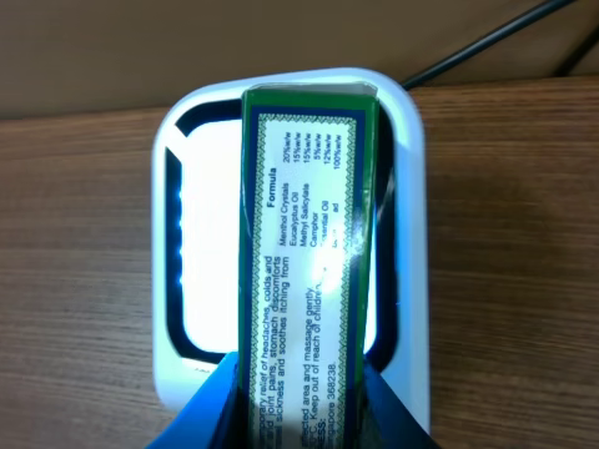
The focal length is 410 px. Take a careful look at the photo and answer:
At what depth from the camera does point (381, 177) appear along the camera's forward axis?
0.383ft

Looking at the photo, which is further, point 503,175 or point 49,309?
point 49,309

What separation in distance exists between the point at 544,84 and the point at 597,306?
110mm

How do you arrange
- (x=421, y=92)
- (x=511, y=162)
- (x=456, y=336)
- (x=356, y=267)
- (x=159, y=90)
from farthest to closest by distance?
(x=159, y=90) > (x=421, y=92) > (x=511, y=162) > (x=456, y=336) > (x=356, y=267)

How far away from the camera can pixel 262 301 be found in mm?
75

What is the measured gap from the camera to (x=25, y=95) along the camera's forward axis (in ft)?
0.903

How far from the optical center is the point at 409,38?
7.46 inches

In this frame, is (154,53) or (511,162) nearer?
(511,162)

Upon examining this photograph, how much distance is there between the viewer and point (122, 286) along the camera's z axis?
8.84 inches

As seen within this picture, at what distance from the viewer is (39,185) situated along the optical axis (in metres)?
0.272

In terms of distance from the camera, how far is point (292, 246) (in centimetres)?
7.5

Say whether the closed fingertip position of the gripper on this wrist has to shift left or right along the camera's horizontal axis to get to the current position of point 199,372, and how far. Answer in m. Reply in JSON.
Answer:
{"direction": "left", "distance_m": 0.031}

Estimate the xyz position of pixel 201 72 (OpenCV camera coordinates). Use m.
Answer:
(-0.057, -0.088, 0.233)

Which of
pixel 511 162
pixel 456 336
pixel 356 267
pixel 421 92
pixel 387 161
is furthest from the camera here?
pixel 421 92

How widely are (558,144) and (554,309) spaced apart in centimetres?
7.8

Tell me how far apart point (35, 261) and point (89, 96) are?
4.45 inches

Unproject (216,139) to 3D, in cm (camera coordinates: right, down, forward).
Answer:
(-2.7, -2.8, 13.3)

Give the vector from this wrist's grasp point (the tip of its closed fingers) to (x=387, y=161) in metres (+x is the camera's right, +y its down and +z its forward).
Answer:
(0.026, -0.053, 0.022)

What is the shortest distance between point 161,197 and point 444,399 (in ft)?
0.444

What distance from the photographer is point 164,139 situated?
13.8cm

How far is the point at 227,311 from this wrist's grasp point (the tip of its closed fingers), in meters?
0.039

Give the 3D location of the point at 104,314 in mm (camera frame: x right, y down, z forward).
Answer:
(-107, 50, 221)

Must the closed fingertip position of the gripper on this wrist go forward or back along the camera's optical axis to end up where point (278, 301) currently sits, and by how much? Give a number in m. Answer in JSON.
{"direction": "back", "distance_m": 0.019}

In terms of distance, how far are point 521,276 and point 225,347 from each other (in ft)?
0.420

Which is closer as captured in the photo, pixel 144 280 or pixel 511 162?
pixel 511 162

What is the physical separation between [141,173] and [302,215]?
0.204 m

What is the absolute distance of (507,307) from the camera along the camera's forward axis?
0.557 ft
